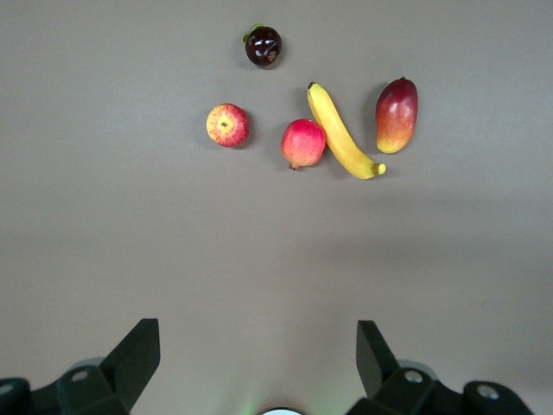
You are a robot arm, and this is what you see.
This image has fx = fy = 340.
If you cropped inward from the left edge of this photo, which would be cut off first, the apple or the yellow banana?
=> The apple.
In image pixels, stepping by dx = x of the apple minus x of the yellow banana moves you which way, right or left?
=> Left.
